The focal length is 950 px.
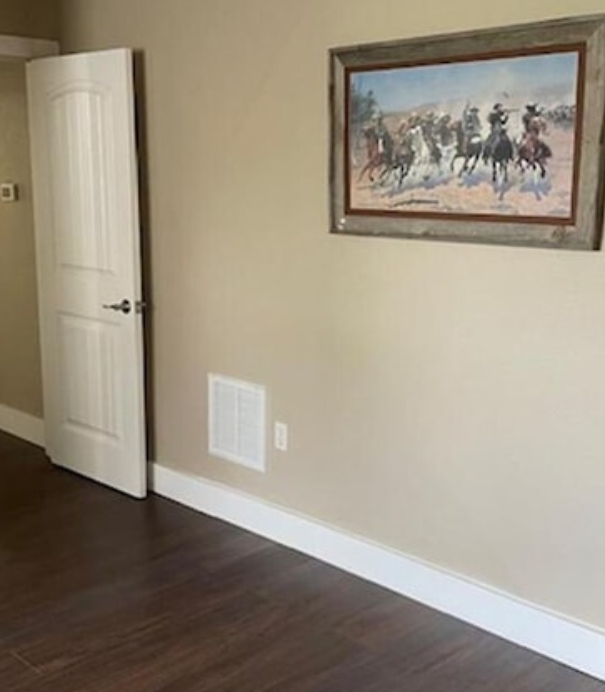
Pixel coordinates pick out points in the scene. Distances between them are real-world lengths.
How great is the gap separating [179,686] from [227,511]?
1307 mm

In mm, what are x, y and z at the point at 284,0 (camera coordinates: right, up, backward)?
(-66, 1284, -3532)

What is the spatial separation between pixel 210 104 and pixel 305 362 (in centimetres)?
114

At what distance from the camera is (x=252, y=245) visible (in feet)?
12.5

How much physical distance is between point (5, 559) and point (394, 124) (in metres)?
2.24

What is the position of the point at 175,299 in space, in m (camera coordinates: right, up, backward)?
(-0.56, 0.21, -4.26)

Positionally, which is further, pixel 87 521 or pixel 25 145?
pixel 25 145

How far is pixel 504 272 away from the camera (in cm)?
292

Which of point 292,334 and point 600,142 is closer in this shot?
point 600,142

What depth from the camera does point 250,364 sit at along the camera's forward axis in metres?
3.92

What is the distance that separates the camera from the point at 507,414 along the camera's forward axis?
299 cm

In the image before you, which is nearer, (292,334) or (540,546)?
(540,546)

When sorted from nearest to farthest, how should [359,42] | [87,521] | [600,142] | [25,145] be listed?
[600,142] < [359,42] < [87,521] < [25,145]

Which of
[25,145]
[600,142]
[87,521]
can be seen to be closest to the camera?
[600,142]

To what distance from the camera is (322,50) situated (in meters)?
3.41

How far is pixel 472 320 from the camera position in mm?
3036

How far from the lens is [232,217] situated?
3.89 m

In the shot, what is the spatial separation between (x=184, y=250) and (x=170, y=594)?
4.88ft

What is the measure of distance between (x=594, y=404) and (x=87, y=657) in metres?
1.76

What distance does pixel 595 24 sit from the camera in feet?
8.44

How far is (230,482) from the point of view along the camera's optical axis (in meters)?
4.12

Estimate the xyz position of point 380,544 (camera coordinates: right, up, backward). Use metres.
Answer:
(0.29, -0.73, -3.48)

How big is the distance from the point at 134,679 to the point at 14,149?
3.23 meters
